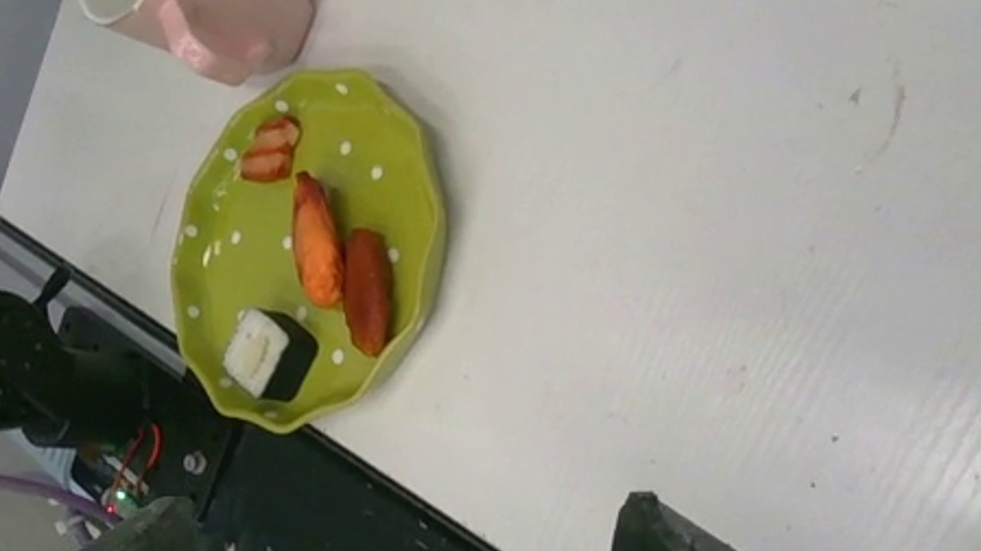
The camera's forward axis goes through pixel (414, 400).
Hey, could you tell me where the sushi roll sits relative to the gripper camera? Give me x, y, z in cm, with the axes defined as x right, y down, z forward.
[-7.7, -2.1, 49.5]
